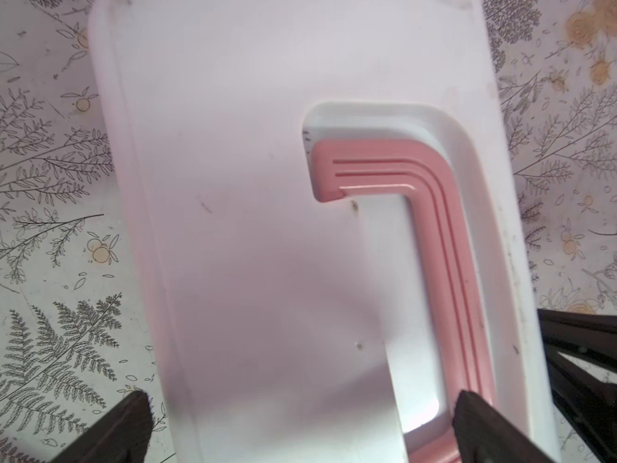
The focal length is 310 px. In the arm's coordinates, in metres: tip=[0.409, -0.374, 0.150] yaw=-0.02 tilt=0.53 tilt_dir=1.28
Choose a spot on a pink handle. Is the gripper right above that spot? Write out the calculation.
Pink handle: at (353, 166)
Where the gripper would land: (297, 392)
Offset right in the image ≈ 0.022 m
Offset up in the image ≈ 0.072 m
Image right, in the arm's axes = (cos(yaw), sin(yaw)) = (cos(-0.02), sin(-0.02)) = (1.000, -0.020)
Image up, in the arm's axes = (-sin(yaw), cos(yaw)) = (0.020, 1.000)
Move = offset right × image right + offset up × image up = 0.022 × (1.000, -0.020) + 0.072 × (0.020, 1.000) = (0.023, 0.072) m
New position = tip + move = (0.409, -0.374) + (0.023, 0.072) = (0.432, -0.302) m
Length of the move = √(0.023² + 0.072²) = 0.076 m
Lined up (within 0.02 m)? 0.076 ≥ 0.02, so no
